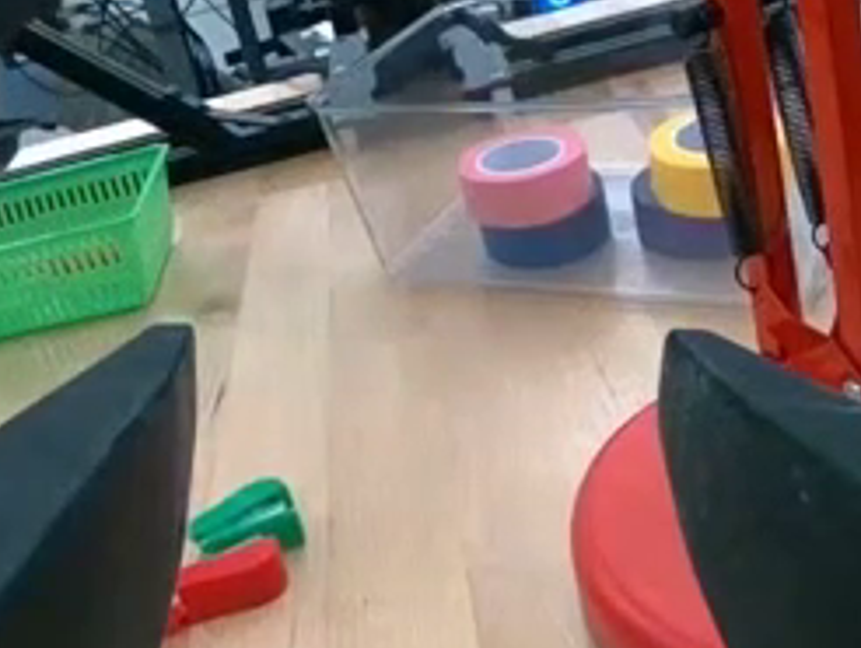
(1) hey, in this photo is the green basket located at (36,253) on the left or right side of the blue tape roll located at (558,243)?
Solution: left
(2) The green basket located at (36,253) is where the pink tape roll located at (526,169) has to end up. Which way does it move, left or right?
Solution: left
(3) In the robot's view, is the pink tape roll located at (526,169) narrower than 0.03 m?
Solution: nope
